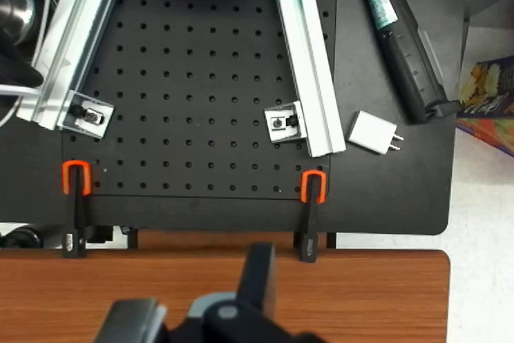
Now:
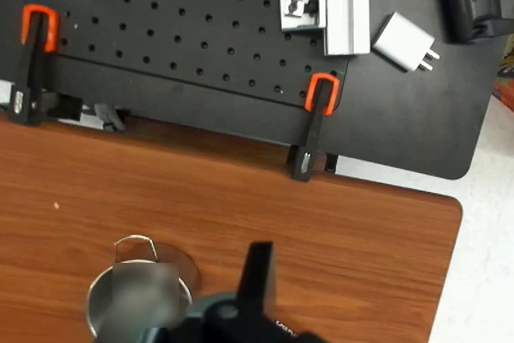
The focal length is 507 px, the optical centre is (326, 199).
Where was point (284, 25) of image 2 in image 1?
[273, 138]
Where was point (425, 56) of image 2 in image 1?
[392, 139]
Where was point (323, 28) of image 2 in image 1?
[305, 137]
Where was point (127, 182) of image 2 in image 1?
[164, 289]
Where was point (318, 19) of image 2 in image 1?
[300, 130]
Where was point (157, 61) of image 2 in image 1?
[175, 185]
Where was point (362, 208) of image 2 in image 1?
[364, 273]
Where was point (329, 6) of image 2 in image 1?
[307, 119]
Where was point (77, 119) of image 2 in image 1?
[110, 241]
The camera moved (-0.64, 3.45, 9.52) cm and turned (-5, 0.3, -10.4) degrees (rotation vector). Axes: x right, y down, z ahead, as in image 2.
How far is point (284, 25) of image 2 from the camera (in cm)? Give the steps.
Same point in image 1: (273, 138)
Lens distortion: small
Without the rotation = (273, 138) rotated by (5, -0.3, 10.4) degrees = (286, 84)
Disparity in y = 84 − 25 = 59 px
Pixels from centre = 84 − 199 = -115 px
Depth = (focal length × move down − pixels from centre × move ahead) / disparity = (507 × 3.45 − (-115) × 9.52) / 59 = (1749.15 − (-1094.8)) / 59 = 2843.95 / 59 = 48.2 cm
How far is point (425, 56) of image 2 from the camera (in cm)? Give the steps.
Same point in image 1: (392, 139)
Lens distortion: small
Without the rotation = (392, 139) rotated by (5, -0.3, 10.4) degrees = (404, 107)
Disparity in y = 107 − 56 = 51 px
Pixels from centre = 107 − 199 = -92 px
Depth = (focal length × move down − pixels from centre × move ahead) / disparity = (507 × 3.45 − (-92) × 9.52) / 51 = (1749.15 − (-875.84)) / 51 = 2624.99 / 51 = 51.5 cm
